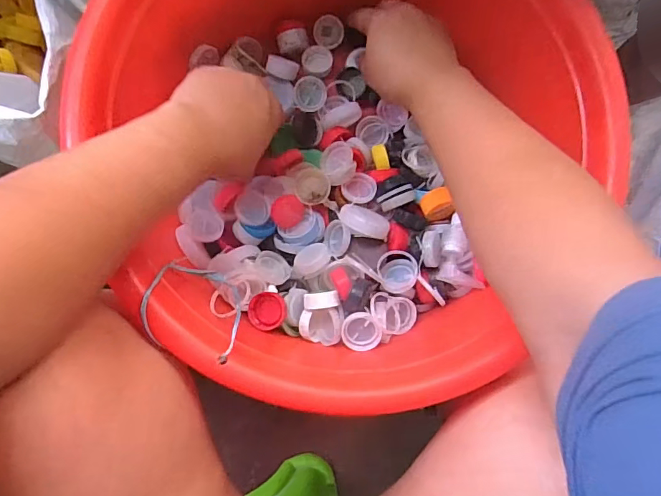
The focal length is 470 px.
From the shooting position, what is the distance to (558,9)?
1.220ft

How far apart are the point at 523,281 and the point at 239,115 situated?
210 millimetres

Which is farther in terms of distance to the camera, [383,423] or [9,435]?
[383,423]

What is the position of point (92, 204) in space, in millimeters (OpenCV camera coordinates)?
(-121, -22, 237)

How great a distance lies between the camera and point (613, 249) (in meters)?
0.23

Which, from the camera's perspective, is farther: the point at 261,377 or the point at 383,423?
the point at 383,423

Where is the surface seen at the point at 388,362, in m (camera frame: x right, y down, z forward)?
(0.048, 0.093, 0.380)

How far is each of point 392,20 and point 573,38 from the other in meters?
0.14

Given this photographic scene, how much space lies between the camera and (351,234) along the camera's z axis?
401mm

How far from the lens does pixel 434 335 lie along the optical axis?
0.40 metres

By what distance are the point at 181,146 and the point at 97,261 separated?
0.277 ft

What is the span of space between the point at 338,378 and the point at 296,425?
39.3 cm

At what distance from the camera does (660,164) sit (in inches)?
19.96

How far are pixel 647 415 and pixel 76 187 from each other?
0.27m

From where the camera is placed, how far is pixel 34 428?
22.4 centimetres

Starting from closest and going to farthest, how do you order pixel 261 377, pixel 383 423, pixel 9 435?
pixel 9 435 → pixel 261 377 → pixel 383 423

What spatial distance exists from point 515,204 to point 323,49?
0.30 metres

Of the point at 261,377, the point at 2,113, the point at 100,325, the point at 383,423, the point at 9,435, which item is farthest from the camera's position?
the point at 383,423

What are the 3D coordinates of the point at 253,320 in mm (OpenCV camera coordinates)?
(-62, 58, 376)

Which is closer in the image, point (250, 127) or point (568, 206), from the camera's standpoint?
point (568, 206)

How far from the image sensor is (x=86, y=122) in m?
0.32

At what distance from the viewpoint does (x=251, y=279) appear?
38.2 centimetres

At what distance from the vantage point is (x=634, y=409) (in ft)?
0.59
